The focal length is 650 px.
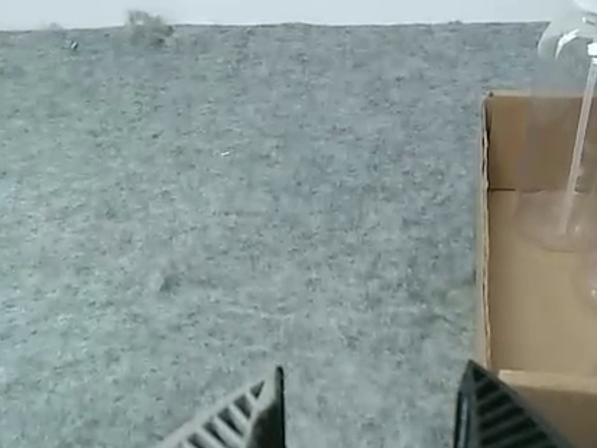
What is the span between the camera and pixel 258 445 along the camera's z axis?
10.5 cm

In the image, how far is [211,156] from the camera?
0.354 meters

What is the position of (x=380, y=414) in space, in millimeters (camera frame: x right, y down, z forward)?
(30, 68, 229)

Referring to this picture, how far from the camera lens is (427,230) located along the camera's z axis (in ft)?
0.968

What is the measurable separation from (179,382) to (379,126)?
0.182 metres

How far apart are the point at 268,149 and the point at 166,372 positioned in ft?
0.472

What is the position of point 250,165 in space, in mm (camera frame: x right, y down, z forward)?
(-24, -30, 344)

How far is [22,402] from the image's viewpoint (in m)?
0.250

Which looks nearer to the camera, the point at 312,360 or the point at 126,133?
the point at 312,360

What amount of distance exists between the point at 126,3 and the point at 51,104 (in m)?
0.135

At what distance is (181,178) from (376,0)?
223mm

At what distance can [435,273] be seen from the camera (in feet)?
0.907

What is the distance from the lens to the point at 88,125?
15.28 inches

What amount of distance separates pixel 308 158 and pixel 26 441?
18.5 cm

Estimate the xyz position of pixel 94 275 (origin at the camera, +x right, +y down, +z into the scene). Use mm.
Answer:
(-89, 23, 294)

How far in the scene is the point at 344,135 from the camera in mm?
356

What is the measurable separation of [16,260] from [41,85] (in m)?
0.156

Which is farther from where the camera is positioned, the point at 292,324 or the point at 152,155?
the point at 152,155

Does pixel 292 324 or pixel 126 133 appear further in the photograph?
pixel 126 133

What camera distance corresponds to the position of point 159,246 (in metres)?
0.304

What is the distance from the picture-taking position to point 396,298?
0.267 metres
